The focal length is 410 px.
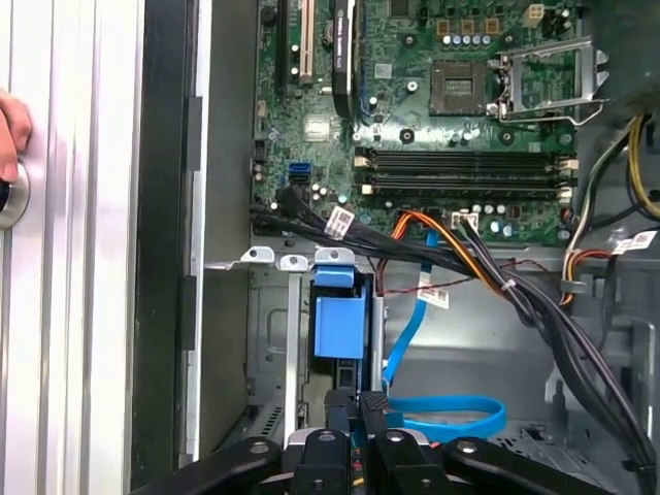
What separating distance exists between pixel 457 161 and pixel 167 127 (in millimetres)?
213

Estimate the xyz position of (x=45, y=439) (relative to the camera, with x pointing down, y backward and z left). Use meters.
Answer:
(0.166, -0.359, 0.250)

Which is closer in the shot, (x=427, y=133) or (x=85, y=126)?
(x=427, y=133)

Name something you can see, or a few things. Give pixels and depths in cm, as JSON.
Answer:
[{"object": "blue-railed disk", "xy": [339, 328], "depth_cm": 17.7}]

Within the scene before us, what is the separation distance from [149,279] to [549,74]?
0.313 metres

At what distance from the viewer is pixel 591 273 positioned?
0.876 ft

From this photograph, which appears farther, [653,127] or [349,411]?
[653,127]

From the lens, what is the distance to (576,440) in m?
0.294

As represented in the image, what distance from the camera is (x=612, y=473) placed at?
0.255 meters

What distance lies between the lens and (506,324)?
0.325 m

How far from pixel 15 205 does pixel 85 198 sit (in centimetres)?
6.2

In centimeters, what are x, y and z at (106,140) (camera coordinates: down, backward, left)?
(-9.8, -35.7, 19.4)

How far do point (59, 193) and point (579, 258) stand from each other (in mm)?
425

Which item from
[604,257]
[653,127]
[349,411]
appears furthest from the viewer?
[653,127]

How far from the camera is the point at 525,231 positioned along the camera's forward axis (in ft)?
1.008

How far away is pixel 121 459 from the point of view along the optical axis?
35.4 cm

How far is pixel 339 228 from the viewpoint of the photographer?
0.251m

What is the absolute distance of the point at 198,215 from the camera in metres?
0.173
